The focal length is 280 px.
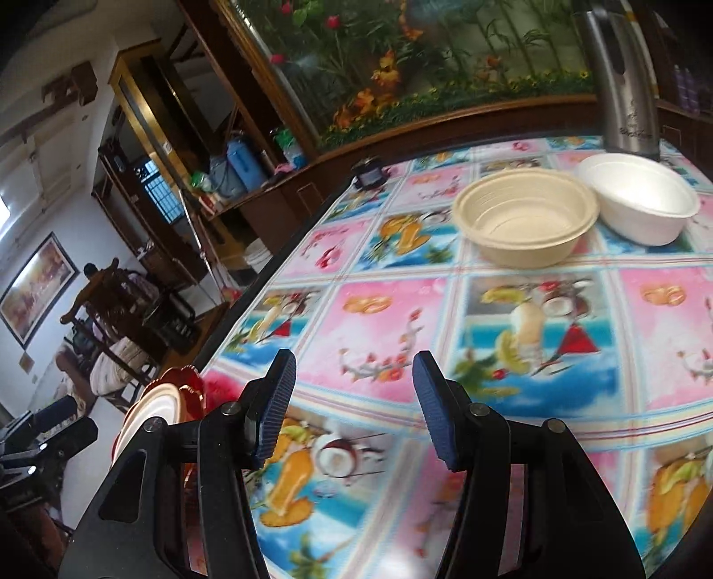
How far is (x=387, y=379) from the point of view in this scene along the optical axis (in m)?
0.195

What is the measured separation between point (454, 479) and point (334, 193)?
1.955ft

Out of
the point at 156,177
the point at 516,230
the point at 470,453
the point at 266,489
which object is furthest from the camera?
the point at 156,177

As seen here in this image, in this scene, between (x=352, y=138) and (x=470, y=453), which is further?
(x=352, y=138)

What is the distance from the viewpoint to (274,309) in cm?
34.4

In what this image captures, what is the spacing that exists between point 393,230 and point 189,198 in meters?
2.082

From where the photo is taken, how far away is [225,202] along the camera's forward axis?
5.430ft

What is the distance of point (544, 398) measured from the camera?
0.127 metres

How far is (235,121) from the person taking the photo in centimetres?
152.6

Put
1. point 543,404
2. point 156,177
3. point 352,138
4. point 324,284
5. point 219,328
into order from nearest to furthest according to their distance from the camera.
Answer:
point 543,404, point 324,284, point 219,328, point 352,138, point 156,177

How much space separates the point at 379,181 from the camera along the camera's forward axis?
0.511 metres

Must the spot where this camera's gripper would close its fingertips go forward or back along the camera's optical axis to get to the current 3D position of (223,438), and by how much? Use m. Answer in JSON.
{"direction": "back", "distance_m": 0.068}

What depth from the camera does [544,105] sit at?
69.7cm

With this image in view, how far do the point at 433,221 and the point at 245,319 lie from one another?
28.1cm

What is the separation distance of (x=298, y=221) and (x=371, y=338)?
1.363 m

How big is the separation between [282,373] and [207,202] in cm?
202.6

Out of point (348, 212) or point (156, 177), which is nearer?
point (348, 212)

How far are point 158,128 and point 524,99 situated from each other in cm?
225.3

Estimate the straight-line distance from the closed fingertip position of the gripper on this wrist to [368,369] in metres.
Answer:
0.086

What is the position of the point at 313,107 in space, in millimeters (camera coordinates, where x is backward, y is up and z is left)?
(-1185, 952, 207)

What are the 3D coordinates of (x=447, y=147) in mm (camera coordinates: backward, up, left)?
(-518, 316, -207)

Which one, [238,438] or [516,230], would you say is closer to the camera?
[238,438]

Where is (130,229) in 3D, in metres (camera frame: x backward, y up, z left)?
(-3.351, 1.021, 3.672)

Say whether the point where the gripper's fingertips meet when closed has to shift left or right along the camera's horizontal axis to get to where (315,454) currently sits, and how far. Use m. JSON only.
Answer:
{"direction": "left", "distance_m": 0.028}

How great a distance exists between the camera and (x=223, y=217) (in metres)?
1.858

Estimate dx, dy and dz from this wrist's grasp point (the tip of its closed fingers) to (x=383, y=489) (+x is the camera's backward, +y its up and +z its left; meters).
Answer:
(-0.003, -0.082, -0.017)

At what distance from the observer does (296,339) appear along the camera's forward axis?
279 millimetres
